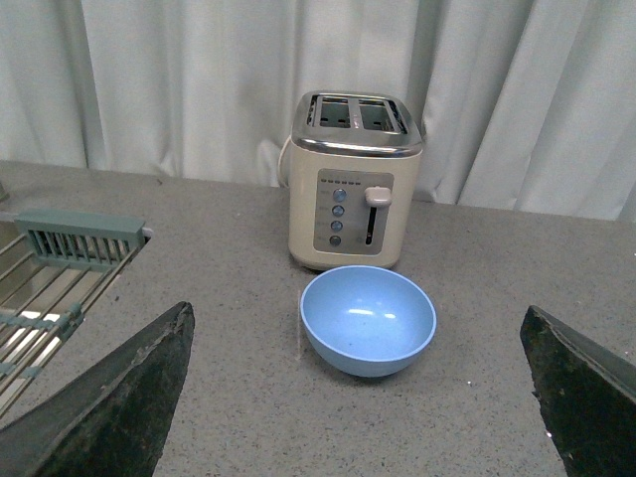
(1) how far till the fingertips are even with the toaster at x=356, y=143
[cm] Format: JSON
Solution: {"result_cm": 34.3}
